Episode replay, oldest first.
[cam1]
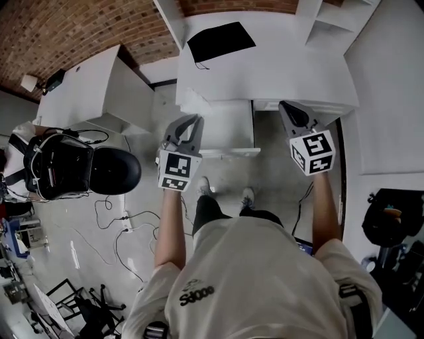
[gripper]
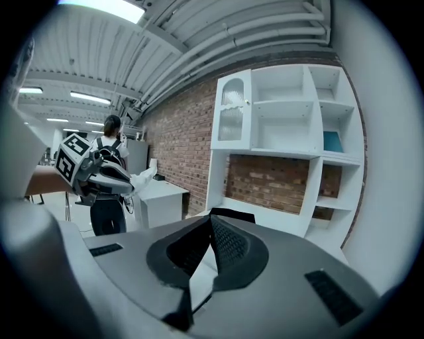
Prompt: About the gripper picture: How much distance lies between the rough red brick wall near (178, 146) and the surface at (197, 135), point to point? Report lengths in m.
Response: 0.43

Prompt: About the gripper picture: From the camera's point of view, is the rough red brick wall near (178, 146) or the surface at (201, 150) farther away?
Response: rough red brick wall near (178, 146)

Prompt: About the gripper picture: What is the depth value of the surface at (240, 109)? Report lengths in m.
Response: 0.63

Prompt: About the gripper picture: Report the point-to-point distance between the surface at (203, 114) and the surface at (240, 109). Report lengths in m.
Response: 0.74

